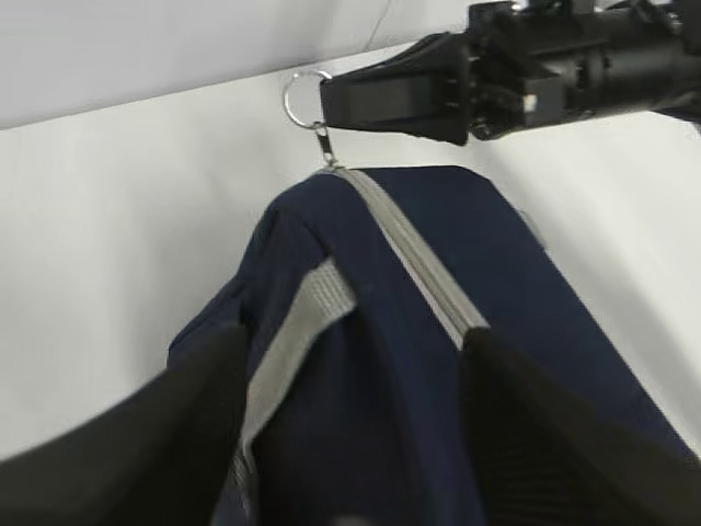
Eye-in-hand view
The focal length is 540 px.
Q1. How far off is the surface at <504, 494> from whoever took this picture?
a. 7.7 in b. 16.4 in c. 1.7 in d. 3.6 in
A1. d

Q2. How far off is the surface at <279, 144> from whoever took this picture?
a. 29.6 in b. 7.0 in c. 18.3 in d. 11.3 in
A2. c

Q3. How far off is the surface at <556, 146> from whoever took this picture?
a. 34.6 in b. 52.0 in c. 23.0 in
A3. c

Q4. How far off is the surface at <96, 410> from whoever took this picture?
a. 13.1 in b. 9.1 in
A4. a

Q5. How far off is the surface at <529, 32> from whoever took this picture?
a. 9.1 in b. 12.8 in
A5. a

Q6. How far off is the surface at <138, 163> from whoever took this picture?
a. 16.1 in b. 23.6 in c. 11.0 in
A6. a

